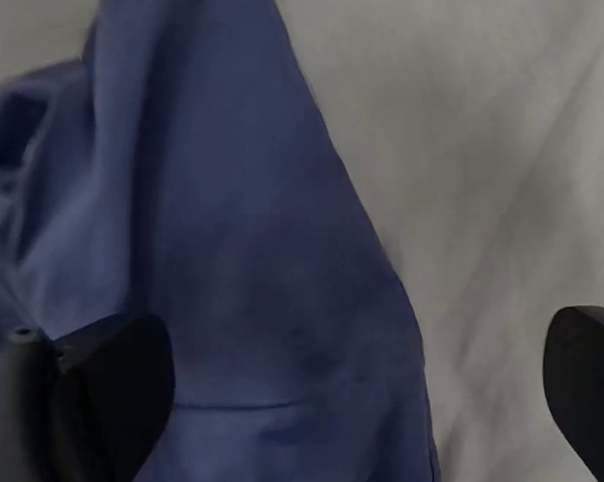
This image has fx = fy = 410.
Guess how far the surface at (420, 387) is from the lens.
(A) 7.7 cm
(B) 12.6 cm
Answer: B
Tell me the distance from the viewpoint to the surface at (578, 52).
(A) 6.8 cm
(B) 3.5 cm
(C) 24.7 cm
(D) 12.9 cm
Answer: D
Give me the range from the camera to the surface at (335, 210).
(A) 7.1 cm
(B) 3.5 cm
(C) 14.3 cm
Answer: C
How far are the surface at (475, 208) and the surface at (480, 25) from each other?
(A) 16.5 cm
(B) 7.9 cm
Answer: B
